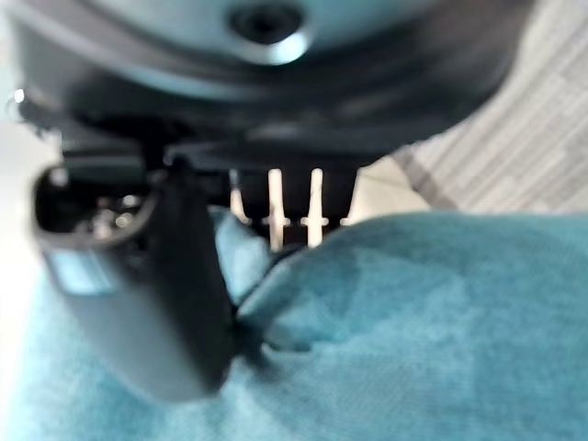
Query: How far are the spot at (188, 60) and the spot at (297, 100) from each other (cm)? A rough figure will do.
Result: 2 centimeters or so.
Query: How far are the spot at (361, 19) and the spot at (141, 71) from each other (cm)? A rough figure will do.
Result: 4 centimeters or so.
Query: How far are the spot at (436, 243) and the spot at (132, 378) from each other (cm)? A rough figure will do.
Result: 10 centimeters or so.
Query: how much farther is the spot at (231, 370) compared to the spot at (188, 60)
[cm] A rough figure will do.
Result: Something like 5 centimeters.
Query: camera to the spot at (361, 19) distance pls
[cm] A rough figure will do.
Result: Looks like 4 centimeters.
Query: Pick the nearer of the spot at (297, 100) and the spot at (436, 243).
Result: The spot at (297, 100) is closer to the camera.
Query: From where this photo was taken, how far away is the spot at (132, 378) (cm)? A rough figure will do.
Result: 8 centimeters from the camera.
